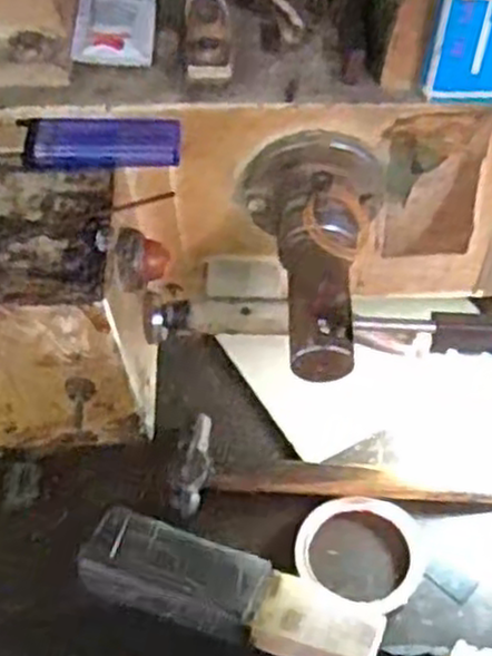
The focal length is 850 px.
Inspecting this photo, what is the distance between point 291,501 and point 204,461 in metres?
0.072

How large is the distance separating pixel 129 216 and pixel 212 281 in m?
0.063

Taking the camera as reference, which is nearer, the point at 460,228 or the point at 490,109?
the point at 490,109

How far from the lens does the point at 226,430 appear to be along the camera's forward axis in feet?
2.164

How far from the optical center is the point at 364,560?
0.599m

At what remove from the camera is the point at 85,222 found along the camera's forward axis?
0.384m

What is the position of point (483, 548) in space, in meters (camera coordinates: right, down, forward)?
(0.178, 0.164, 0.608)

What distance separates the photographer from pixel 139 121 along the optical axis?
402mm

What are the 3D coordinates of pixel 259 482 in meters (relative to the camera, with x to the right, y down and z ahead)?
(0.010, 0.117, 0.628)

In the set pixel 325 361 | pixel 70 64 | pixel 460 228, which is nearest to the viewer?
pixel 325 361

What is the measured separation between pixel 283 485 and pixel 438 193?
0.895 ft

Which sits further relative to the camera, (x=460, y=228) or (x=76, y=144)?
(x=460, y=228)

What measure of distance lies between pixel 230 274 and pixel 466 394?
30.7 centimetres

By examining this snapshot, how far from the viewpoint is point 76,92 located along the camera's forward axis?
407mm

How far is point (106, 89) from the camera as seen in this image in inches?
16.08

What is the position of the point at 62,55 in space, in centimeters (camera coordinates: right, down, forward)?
(-8.3, -12.3, 41.3)

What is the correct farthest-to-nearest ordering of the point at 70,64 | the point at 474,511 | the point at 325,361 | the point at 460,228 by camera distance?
1. the point at 474,511
2. the point at 460,228
3. the point at 70,64
4. the point at 325,361

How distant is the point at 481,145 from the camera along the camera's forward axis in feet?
1.368

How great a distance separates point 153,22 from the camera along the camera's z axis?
431 mm

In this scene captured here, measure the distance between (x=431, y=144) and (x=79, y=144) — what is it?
0.166 metres

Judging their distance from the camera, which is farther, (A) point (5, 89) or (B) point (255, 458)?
(B) point (255, 458)

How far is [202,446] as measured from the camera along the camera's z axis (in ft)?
2.107

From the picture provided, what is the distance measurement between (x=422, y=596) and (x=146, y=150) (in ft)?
1.220
